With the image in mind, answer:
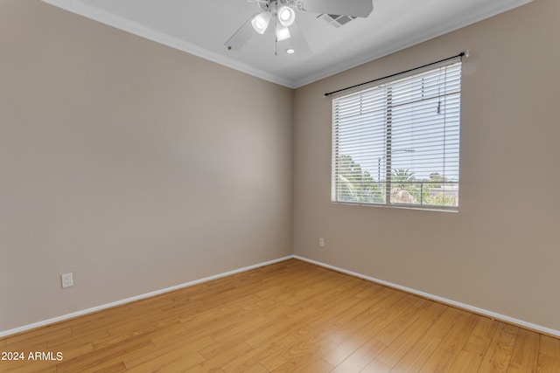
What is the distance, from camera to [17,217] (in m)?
2.00

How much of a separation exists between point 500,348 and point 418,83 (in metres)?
2.42

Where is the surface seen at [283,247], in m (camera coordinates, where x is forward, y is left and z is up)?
(3.97, -0.06, -0.95)

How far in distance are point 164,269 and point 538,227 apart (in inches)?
135

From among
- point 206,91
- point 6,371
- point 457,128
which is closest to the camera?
point 6,371

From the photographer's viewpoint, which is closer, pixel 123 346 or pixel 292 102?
pixel 123 346

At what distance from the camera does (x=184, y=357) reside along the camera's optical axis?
5.68 ft

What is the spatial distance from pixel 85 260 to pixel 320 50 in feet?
10.6

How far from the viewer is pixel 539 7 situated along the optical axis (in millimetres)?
2025

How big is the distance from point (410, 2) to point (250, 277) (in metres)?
3.27

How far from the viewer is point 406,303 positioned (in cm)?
252

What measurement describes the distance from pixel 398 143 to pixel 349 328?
6.50 ft

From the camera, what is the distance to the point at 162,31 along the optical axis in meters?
2.59

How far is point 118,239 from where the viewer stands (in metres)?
2.45

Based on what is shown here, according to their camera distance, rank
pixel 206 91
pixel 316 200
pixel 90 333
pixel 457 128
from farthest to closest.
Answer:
pixel 316 200
pixel 206 91
pixel 457 128
pixel 90 333

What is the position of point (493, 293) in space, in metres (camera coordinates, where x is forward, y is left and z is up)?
(2.25, -1.88, -0.94)

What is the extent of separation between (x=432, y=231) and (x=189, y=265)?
8.70 ft

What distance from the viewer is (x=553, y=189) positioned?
198 centimetres

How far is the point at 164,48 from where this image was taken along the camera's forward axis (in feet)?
8.84

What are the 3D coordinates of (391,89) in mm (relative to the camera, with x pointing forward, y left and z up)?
(2938, -1283, 1117)

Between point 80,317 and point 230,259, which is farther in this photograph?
point 230,259

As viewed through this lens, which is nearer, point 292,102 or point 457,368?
point 457,368

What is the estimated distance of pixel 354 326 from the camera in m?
2.13
